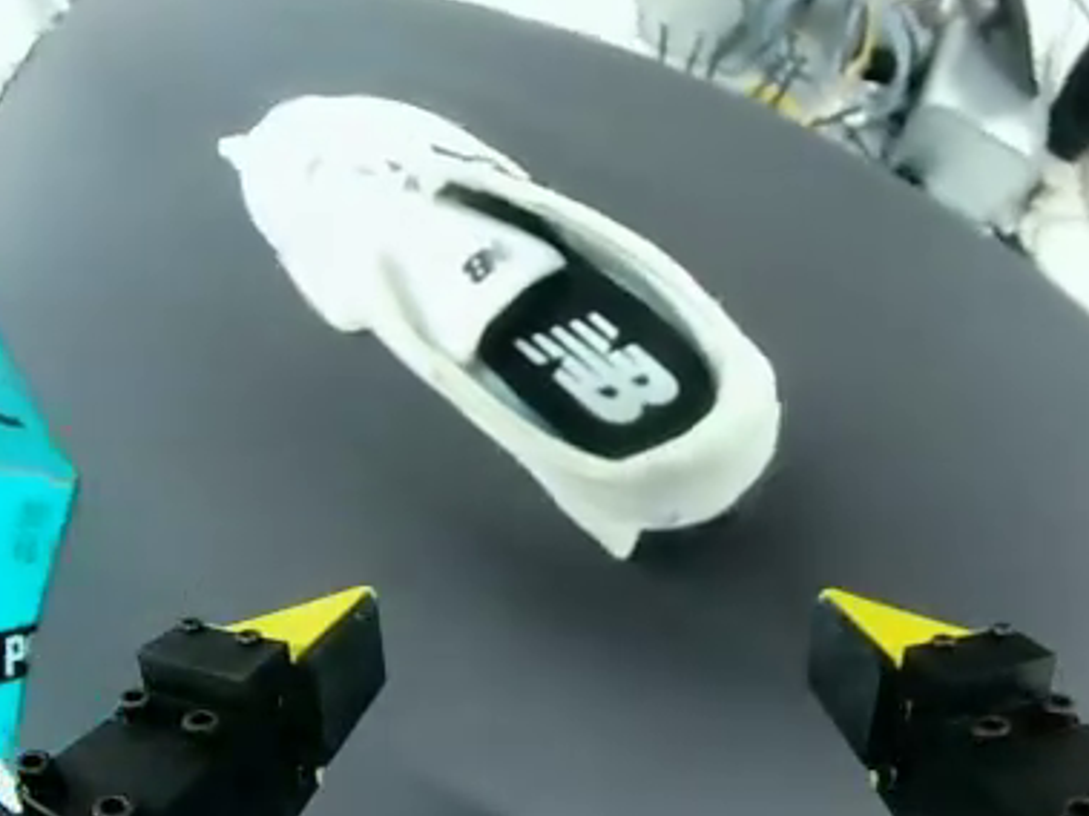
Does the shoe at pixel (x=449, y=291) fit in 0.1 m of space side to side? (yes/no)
Yes
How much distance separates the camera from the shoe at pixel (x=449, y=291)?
0.192 m or so.
